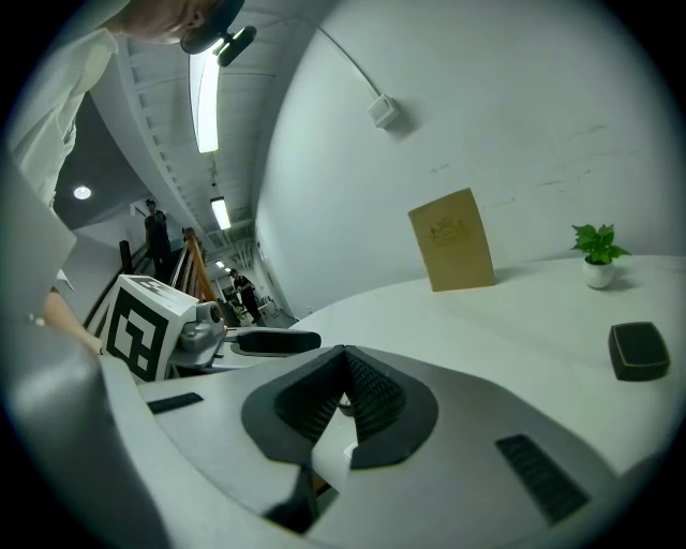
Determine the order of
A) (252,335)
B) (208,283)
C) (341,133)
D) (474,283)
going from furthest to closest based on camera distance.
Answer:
1. (208,283)
2. (341,133)
3. (474,283)
4. (252,335)

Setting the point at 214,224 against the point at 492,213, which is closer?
the point at 492,213

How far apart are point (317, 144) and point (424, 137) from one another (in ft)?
2.056

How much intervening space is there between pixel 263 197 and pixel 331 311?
7.120 feet

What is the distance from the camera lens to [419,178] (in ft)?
1.499

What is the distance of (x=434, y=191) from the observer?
0.437 meters

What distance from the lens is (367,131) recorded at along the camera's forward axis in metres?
0.518

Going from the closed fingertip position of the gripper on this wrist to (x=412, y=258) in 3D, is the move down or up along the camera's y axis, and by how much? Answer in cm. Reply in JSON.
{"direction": "up", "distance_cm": 9.3}

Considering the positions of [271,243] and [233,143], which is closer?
[233,143]

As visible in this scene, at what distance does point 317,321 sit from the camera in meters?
0.567

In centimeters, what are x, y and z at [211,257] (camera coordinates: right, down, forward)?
(-393.7, -33.4, 392.4)

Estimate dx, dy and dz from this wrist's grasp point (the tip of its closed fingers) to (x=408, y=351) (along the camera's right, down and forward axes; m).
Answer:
(0.110, 0.083, 0.137)

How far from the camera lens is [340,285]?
3.727 feet

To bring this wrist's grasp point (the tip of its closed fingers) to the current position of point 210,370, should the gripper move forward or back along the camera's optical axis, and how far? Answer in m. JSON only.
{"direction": "back", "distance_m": 0.023}

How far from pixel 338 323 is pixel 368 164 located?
608 millimetres

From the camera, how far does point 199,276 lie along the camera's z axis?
2.288m

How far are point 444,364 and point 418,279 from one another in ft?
1.351

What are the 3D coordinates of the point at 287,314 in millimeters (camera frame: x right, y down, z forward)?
(-1547, 1193, 4034)

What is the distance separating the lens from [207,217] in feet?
8.749

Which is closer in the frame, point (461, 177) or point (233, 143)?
point (461, 177)

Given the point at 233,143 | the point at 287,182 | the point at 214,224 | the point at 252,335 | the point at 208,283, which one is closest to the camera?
the point at 252,335

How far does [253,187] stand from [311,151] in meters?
2.159

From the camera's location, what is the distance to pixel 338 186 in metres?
0.773

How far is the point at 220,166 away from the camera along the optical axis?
1.656 metres

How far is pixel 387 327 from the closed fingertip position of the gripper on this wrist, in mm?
270

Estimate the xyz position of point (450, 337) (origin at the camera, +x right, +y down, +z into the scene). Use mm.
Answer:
(171, 112, 228)

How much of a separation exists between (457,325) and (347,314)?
334 mm
